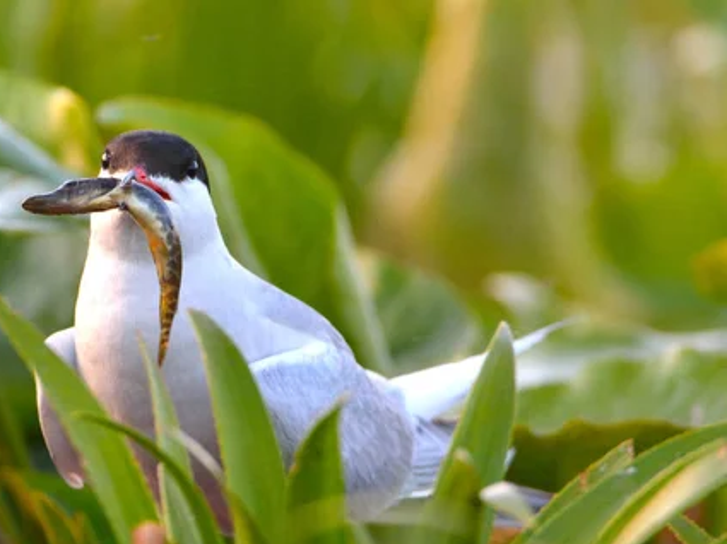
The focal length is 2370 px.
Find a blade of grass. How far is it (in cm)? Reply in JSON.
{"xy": [252, 493], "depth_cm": 74.9}
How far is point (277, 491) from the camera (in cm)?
75.1
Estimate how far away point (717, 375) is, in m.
1.01
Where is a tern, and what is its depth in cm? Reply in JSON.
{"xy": [262, 336], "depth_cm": 76.7}
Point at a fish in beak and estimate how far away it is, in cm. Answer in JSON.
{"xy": [142, 216], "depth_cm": 71.3}
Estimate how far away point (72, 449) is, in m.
0.80
